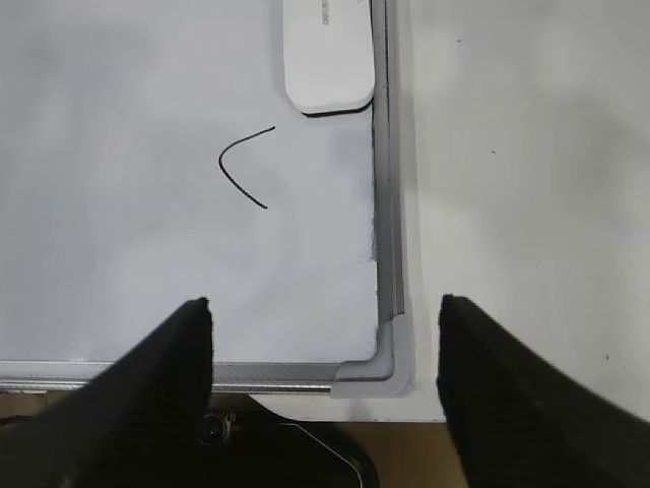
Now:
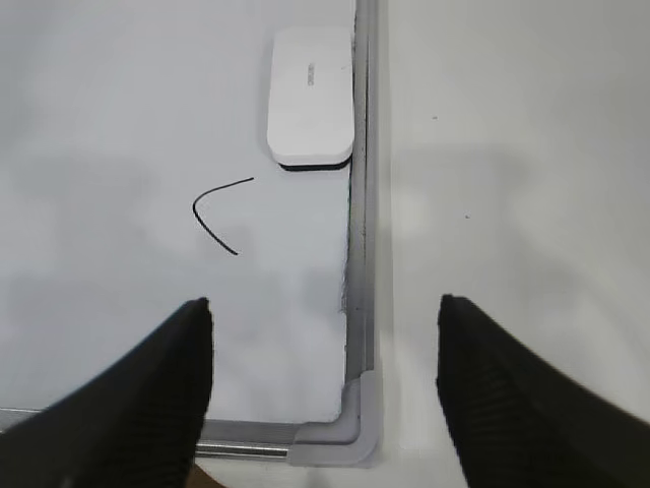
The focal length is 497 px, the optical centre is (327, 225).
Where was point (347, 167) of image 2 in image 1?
[369, 108]
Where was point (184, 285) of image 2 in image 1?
[222, 241]
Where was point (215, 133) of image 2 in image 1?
[232, 79]
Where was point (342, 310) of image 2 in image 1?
[372, 258]
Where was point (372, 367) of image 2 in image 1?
[403, 311]
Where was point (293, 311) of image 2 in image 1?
[325, 261]
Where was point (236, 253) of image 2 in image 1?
[265, 207]
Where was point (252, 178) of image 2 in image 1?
[273, 127]
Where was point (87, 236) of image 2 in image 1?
[125, 197]
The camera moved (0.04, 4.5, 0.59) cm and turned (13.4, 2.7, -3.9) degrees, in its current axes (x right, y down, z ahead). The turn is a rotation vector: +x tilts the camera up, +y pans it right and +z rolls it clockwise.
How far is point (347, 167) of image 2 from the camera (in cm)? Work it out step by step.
Match in image 1: (369, 108)
Lens distortion: small
With the camera's turn undone = (369, 108) rotated by (-13.4, -2.7, 3.9) degrees = (348, 229)
Disparity in y = 229 - 167 = 62 px
Pixels from centre = 229 - 225 = 4 px
Depth = (focal length * move down - pixels from centre * move ahead) / disparity = (497 * 4.5 - 4 * 0.59) / 62 = (2236.5 - 2.36) / 62 = 2234.14 / 62 = 36.0 cm
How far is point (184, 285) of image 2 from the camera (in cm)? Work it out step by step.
Match in image 1: (222, 241)
Lens distortion: small
With the camera's turn undone = (222, 241) rotated by (-13.4, -2.7, 3.9) degrees = (188, 353)
Disparity in y = 353 - 285 = 68 px
Pixels from centre = 353 - 225 = 128 px
Depth = (focal length * move down - pixels from centre * move ahead) / disparity = (497 * 4.5 - 128 * 0.59) / 68 = (2236.5 - 75.52) / 68 = 2160.98 / 68 = 31.8 cm
